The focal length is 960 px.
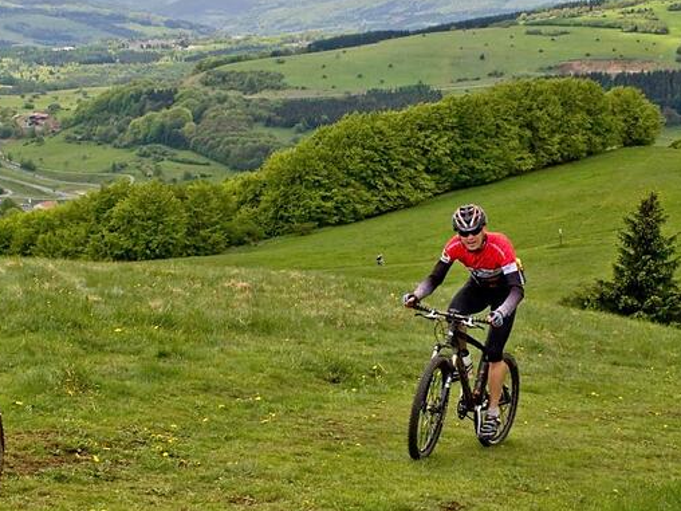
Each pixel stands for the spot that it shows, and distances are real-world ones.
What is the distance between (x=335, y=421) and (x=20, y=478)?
251 inches

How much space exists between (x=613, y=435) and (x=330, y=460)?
6.87 m

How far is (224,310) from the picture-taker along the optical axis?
24.0 meters

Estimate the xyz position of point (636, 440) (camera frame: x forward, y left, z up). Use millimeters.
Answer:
(17708, -5421, -3390)

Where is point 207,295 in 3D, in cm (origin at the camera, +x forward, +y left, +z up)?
(2626, 366, -110)

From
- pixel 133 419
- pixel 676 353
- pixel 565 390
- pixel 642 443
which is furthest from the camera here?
pixel 676 353

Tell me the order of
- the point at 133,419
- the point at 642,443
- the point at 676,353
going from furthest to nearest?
the point at 676,353 → the point at 642,443 → the point at 133,419

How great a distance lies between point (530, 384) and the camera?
23.3 meters

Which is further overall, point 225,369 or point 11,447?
point 225,369

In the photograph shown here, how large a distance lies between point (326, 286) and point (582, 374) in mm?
10055

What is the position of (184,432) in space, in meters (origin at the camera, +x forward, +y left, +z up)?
(14.43, 2.35, -2.66)

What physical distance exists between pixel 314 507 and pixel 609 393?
14.2m

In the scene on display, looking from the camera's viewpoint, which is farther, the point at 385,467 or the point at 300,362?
the point at 300,362

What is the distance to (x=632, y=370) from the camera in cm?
2745

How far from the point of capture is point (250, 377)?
18.7 m

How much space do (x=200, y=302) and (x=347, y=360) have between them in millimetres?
5360

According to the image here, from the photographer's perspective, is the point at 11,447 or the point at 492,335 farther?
the point at 492,335

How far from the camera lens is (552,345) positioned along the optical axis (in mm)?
28713

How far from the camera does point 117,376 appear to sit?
16912 mm

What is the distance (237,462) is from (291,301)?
14718 mm

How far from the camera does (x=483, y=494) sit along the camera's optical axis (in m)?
12.5

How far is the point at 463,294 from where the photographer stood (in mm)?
14726

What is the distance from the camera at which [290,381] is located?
19.1 m
